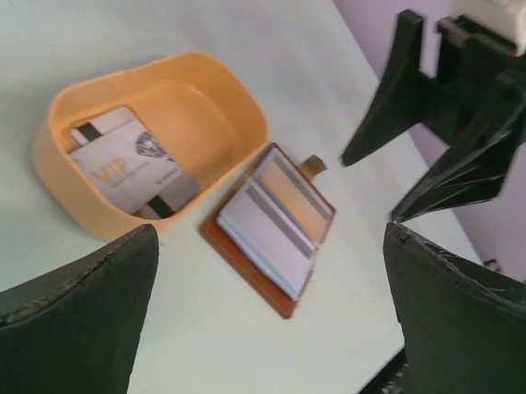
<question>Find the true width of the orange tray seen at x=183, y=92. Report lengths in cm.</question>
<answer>Close to 11.1 cm.</answer>
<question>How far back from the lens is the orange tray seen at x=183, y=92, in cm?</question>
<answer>It's about 36.0 cm away.</answer>
